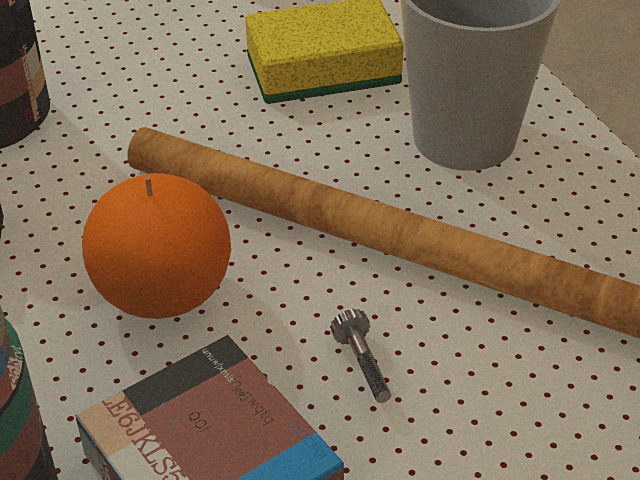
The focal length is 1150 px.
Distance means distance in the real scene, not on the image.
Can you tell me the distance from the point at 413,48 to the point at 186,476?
270 mm

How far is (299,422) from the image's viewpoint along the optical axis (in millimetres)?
496

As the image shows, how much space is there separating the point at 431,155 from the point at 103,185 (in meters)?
0.189

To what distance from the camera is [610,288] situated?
0.560m

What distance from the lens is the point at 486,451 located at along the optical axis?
1.708ft

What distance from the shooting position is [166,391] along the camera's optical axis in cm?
50.9

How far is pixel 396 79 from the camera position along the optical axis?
72.3 centimetres

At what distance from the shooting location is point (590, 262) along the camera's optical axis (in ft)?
1.998

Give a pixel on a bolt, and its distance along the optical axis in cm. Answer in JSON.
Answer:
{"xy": [354, 335], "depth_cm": 55.4}

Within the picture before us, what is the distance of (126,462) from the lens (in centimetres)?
48.1

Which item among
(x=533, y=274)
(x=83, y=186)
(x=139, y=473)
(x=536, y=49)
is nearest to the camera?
(x=139, y=473)

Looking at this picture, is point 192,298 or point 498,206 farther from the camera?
point 498,206

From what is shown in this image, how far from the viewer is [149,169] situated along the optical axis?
649mm

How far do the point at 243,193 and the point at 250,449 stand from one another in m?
0.181

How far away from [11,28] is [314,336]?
24.3cm

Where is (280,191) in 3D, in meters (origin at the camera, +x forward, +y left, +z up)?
(0.617, 0.021, 0.026)

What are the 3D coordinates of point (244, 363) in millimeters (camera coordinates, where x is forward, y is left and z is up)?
(521, 34, -56)

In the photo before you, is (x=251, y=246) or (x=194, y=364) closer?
(x=194, y=364)
